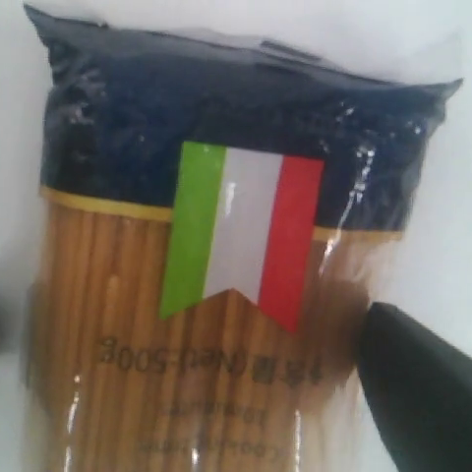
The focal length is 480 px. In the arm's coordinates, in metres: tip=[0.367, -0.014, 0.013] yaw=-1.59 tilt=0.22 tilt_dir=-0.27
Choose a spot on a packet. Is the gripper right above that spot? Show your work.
Packet: pixel (115, 305)
Going straight down, the gripper lands at: (188, 351)
Gap right in the image ≈ -0.017 m
Gap up in the image ≈ 0.018 m
Image right, in the arm's axes = (cos(yaw), sin(yaw)) = (cos(-1.59), sin(-1.59)) = (-0.019, -1.000)
Image up, in the arm's axes = (-sin(yaw), cos(yaw)) = (1.000, -0.019)
Move = gap right × image right + gap up × image up = -0.017 × (-0.019, -1.000) + 0.018 × (1.000, -0.019) = (0.018, 0.017) m
Target = tip + move = (0.367, -0.014) + (0.018, 0.017) = (0.385, 0.003) m
Length of the move = √(0.018² + 0.017²) = 0.025 m
Lined up (within 0.02 m)? 0.025 ≥ 0.02, so no
